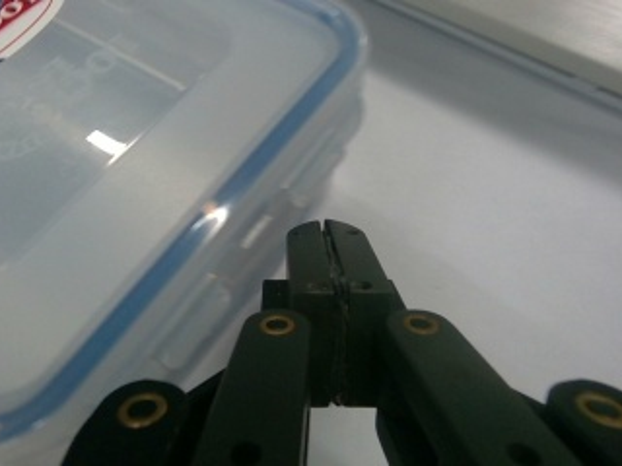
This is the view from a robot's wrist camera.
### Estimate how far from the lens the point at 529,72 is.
Roughly 19.5 centimeters from the viewpoint.

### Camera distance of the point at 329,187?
Maybe 16.9 centimeters.

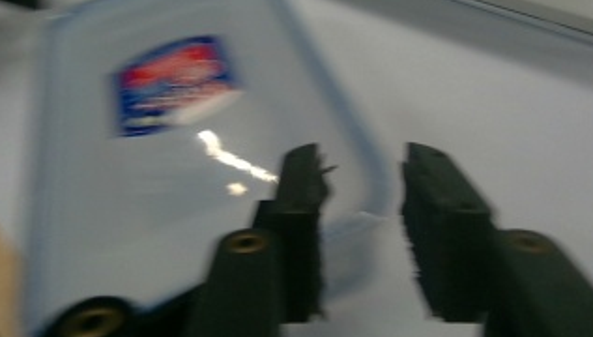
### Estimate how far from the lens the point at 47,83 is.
Roughly 30.2 centimeters from the viewpoint.

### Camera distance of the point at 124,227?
Maybe 22.8 centimeters.

